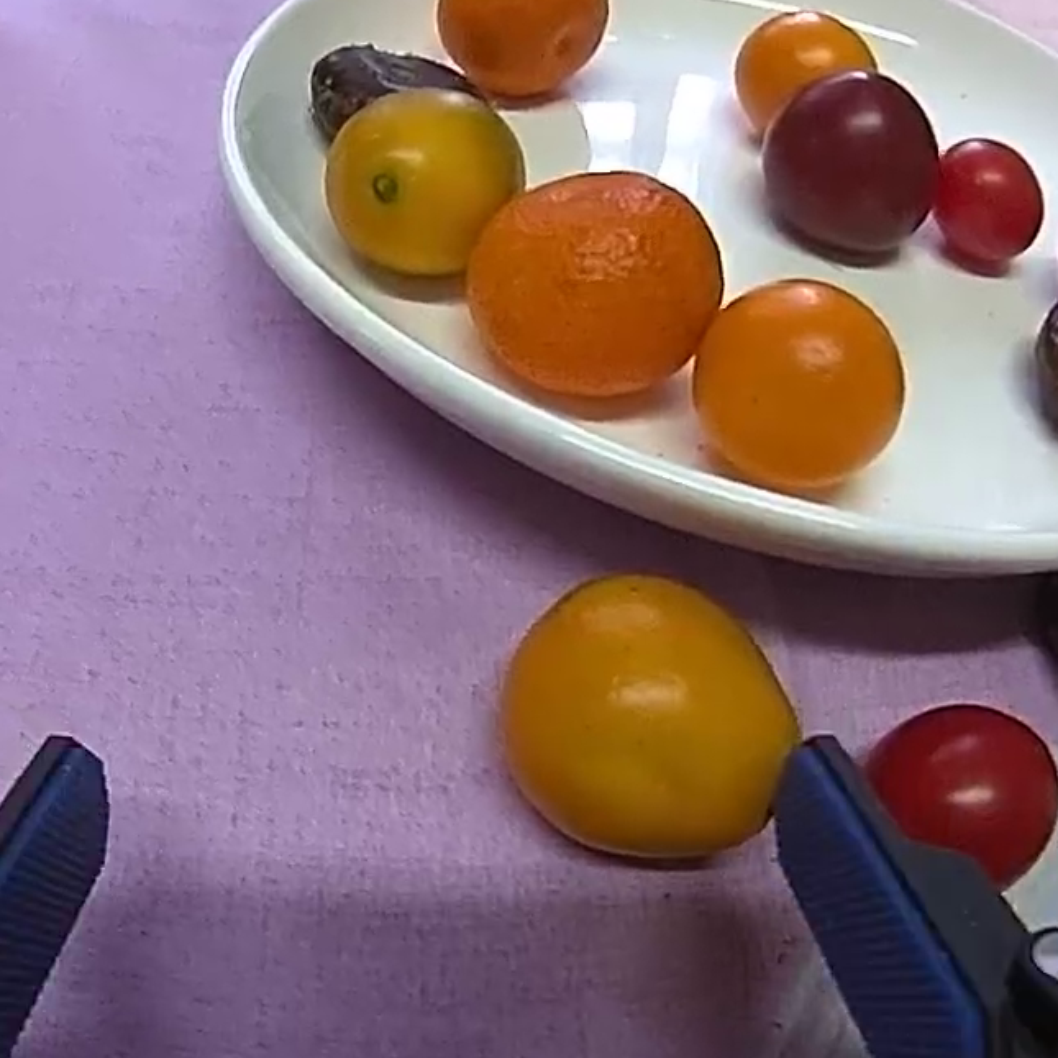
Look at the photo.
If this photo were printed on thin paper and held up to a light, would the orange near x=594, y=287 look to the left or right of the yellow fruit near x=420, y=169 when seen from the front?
right
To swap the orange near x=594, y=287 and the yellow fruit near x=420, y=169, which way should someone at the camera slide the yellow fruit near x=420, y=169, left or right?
right
